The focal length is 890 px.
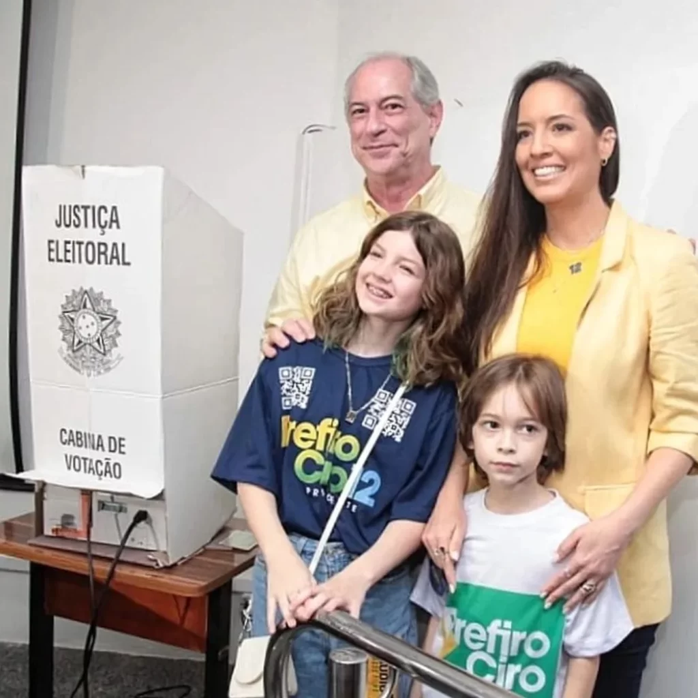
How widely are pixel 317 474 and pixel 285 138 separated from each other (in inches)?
49.6

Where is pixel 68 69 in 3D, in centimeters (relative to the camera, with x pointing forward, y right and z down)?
(250, -79, -79)

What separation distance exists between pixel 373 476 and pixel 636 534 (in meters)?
0.43

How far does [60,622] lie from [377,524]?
1613mm

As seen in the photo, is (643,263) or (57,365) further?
(57,365)

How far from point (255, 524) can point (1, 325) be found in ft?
4.84

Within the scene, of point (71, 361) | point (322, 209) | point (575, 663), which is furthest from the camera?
point (322, 209)

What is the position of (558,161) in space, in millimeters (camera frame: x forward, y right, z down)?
(1366, 323, -289)

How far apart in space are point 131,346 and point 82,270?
6.6 inches

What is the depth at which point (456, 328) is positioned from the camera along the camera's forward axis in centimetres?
142

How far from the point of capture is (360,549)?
138 centimetres

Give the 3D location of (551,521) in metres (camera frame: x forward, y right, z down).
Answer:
(1.34, 0.31, 0.26)

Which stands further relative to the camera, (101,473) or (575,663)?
(101,473)

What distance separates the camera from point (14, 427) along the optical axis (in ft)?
8.30

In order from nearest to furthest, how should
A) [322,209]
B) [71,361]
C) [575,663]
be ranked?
[575,663] → [71,361] → [322,209]

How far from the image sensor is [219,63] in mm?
2406

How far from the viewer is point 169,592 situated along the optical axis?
167 centimetres

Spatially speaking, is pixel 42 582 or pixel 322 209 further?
pixel 322 209

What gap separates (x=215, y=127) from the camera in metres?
2.43

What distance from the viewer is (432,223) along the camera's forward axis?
1.42 m

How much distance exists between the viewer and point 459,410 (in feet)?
4.58

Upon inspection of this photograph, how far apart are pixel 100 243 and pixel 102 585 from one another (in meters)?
0.70

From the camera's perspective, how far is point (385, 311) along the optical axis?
4.58 ft
